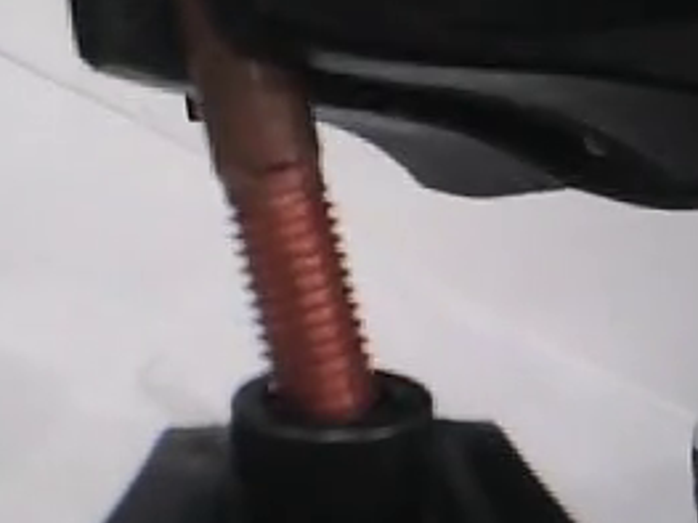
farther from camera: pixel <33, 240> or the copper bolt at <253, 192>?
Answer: pixel <33, 240>
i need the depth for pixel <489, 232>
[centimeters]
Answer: 70.0
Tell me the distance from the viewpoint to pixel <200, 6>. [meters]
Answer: 0.106
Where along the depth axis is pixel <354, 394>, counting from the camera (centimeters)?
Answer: 11.0
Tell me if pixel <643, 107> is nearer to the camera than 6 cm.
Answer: no
